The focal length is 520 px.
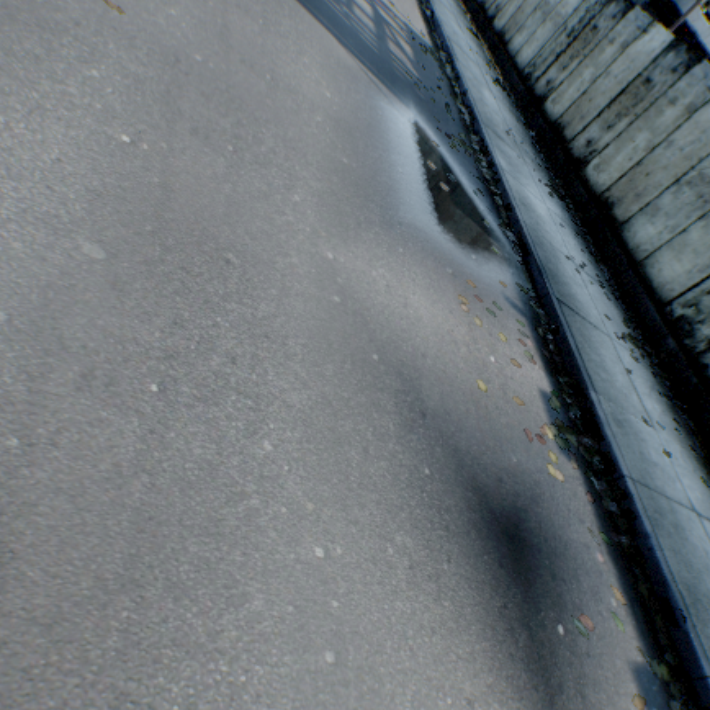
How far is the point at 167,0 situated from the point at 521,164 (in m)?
7.96

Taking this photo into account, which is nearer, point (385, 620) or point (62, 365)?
point (62, 365)

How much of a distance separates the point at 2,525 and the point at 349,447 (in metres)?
1.88

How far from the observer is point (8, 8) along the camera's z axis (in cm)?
384

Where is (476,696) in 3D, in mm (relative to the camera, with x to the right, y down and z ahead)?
(673, 1887, 2733)

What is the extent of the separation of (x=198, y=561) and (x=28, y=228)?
194cm

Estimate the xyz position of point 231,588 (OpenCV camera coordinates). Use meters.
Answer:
(-0.55, 1.05, 2.29)

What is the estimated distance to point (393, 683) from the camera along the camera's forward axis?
2.48 m

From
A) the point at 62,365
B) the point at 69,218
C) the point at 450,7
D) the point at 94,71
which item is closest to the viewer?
the point at 62,365

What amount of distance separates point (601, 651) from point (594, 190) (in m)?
10.7

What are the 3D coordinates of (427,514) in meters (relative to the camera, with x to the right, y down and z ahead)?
(0.48, 1.06, 3.37)

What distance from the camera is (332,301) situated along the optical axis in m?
4.18

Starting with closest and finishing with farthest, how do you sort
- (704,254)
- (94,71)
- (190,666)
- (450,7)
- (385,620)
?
(190,666) < (385,620) < (94,71) < (704,254) < (450,7)

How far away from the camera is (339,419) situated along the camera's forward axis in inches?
134

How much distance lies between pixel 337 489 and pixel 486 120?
10.9 metres

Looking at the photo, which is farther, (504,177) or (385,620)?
(504,177)

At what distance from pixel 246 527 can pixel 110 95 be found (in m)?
3.31

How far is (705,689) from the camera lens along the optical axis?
3914mm

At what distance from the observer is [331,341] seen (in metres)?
3.86

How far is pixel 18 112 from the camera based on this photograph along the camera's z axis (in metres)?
3.29

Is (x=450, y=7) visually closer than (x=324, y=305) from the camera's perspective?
No

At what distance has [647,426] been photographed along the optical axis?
21.7 feet

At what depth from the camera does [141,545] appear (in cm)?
217
